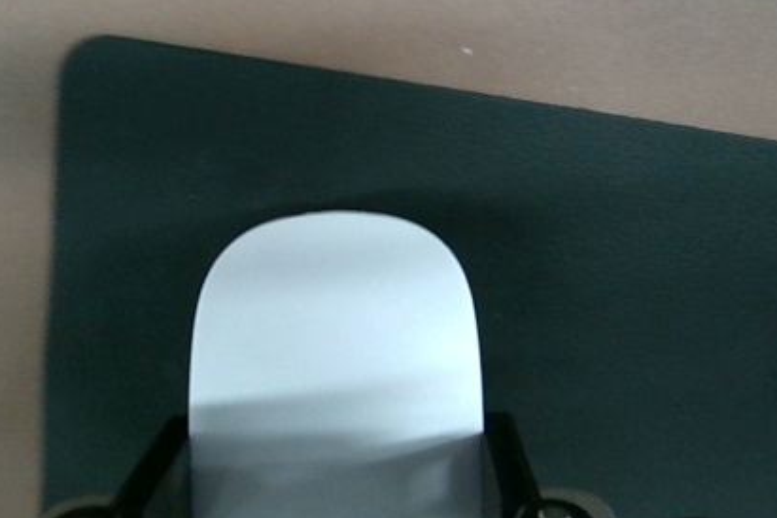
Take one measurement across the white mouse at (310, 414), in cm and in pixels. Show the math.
Actual span ≈ 5.8 cm
Edge pixels: (188, 416), (484, 412)
Span in pixels = sqrt((484 - 188)^2 + (416 - 412)^2) = 296 px
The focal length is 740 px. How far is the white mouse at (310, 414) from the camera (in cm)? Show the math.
Distance from the camera = focal length * actual span / span in pixels = 740 * 5.8 / 296 = 14.5 cm
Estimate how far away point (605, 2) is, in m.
0.163
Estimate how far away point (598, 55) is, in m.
0.166
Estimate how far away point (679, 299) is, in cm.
18.1
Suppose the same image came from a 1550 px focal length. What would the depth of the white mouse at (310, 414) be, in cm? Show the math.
Distance from the camera = focal length * actual span / span in pixels = 1550 * 5.8 / 296 = 30.4 cm
